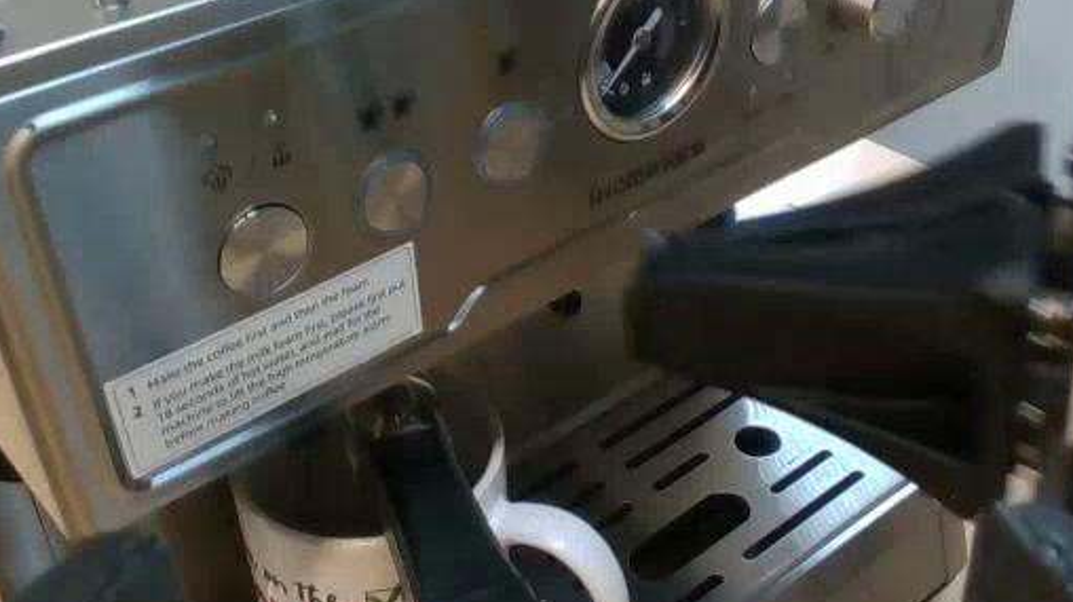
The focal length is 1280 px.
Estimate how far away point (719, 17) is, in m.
0.299
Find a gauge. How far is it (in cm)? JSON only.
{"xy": [660, 22], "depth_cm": 28.9}
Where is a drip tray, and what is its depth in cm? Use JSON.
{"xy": [772, 548], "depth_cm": 46.9}
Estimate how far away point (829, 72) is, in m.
0.338
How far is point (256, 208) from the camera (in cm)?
23.5
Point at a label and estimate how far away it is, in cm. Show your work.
Pixel: (195, 396)
Edge pixels: (116, 434), (417, 294)
Apparent size = √((417 - 116)² + (434 - 294)²) = 332 px
Physical size ≈ 6.7 cm
Distance = focal length · physical size / apparent size = 1280 · 6.7 / 332 = 25.8 cm
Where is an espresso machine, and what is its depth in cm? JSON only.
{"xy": [265, 106], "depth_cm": 22.6}
